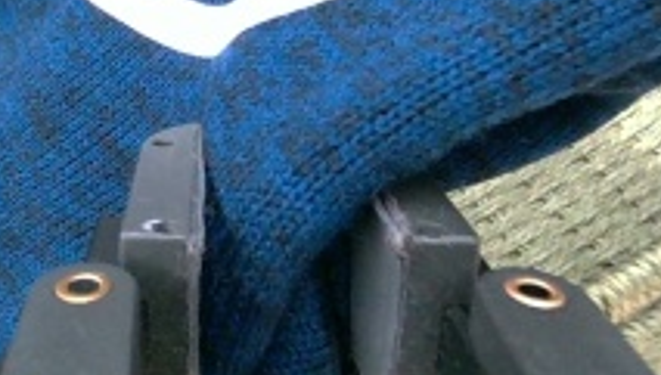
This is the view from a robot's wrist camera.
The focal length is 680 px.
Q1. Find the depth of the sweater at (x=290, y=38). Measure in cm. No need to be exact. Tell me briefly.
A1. The estimated depth of the sweater at (x=290, y=38) from the camera is 9 cm.

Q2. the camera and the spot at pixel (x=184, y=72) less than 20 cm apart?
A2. yes

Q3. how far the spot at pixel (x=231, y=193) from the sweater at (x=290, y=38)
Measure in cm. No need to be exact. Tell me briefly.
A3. The straight-line distance between the spot at pixel (x=231, y=193) and the sweater at (x=290, y=38) is 2 cm.

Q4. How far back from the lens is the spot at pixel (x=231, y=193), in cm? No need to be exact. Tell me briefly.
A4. The spot at pixel (x=231, y=193) sits 8 cm from the camera.

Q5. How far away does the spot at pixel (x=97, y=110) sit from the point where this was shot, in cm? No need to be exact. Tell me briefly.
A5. The estimated depth of the spot at pixel (x=97, y=110) from the camera is 10 cm.

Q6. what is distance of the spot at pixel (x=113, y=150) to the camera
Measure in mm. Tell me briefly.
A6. The spot at pixel (x=113, y=150) has a depth from the camera of 100 mm.

